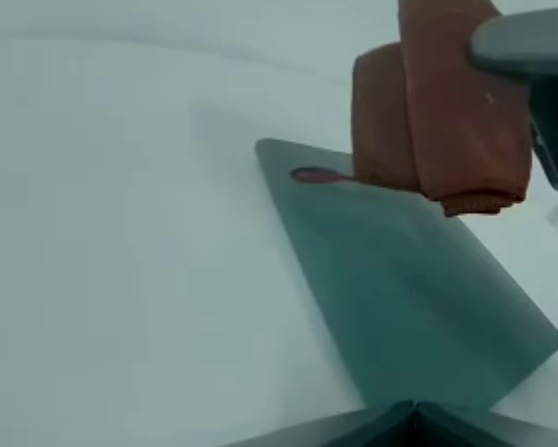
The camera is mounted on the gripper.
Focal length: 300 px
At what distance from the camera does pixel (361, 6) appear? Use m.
0.440
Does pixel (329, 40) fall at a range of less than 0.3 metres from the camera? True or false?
false
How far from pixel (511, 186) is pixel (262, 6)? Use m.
0.454
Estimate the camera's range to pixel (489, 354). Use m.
0.126
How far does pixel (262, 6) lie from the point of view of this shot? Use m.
0.426
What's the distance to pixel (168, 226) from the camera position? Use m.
0.171
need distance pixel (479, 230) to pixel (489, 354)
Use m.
0.162
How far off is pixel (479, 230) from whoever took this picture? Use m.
0.248
